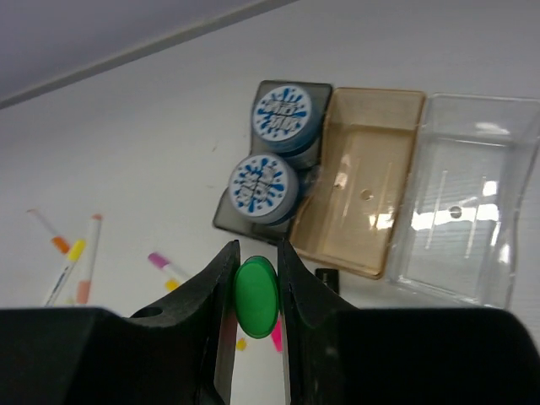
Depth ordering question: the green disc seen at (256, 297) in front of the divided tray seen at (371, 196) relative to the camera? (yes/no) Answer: yes
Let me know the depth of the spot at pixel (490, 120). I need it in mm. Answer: approximately 305 mm
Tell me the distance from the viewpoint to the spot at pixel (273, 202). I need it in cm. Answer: approximately 29.0 cm
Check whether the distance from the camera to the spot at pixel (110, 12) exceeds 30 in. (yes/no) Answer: no
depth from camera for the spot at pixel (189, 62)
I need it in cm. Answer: approximately 48.7 cm
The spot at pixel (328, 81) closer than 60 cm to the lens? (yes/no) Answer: yes
